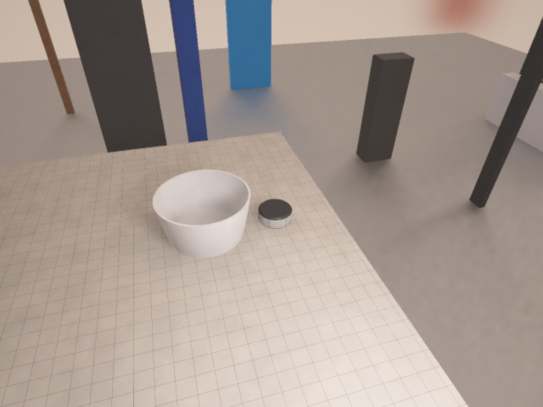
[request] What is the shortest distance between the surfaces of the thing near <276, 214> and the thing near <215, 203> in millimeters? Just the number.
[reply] 36
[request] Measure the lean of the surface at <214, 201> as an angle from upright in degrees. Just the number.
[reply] 12
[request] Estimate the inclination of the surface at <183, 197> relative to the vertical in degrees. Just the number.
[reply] 11
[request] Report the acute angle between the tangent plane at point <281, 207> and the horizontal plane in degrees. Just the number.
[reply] 0
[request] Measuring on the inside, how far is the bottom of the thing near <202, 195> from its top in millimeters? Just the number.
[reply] 107
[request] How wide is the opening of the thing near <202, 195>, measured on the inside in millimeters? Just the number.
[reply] 209
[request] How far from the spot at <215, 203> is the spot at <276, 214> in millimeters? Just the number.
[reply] 167
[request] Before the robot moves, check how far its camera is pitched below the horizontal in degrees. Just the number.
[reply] 37
